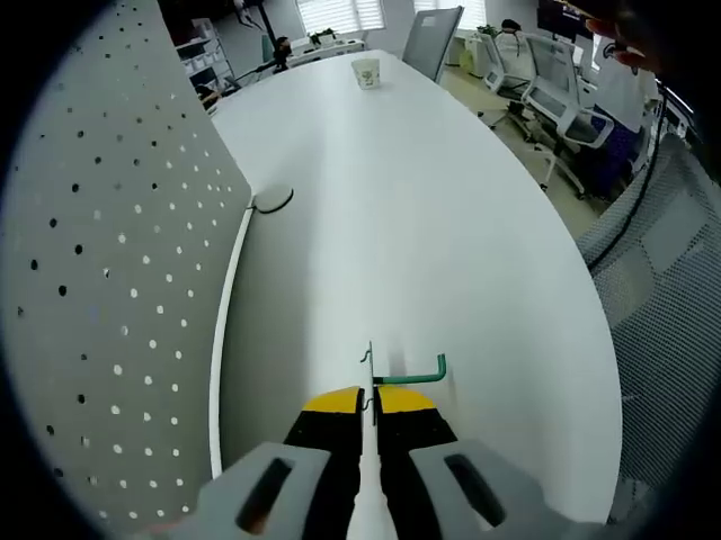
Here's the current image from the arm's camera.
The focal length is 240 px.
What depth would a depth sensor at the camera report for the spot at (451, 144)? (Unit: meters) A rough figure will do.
0.27 m.

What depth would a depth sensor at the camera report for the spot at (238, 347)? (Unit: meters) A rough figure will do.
0.18 m.

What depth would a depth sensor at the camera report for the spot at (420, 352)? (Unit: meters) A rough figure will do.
0.16 m.

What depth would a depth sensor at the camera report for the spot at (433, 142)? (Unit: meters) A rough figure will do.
0.28 m.

